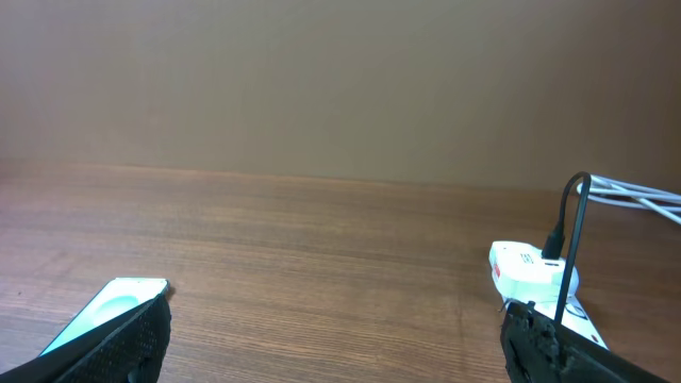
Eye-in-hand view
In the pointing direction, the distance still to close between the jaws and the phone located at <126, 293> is 20.7 centimeters.
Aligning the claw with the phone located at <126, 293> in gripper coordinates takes 22.2 centimeters to the left and 17.5 centimeters down.
